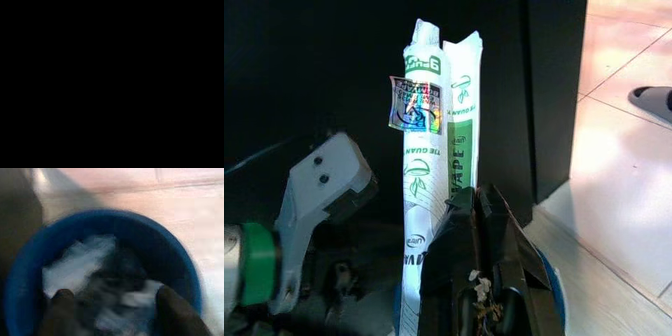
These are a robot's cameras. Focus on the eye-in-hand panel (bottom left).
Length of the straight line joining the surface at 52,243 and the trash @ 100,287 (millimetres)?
106 millimetres
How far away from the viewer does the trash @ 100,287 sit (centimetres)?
41.6 centimetres
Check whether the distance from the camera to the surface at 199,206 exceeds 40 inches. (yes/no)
no
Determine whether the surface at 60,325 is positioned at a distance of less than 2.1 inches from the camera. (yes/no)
no
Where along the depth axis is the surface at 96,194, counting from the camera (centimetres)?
67.9 centimetres
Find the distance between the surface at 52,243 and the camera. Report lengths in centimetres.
41.4 centimetres
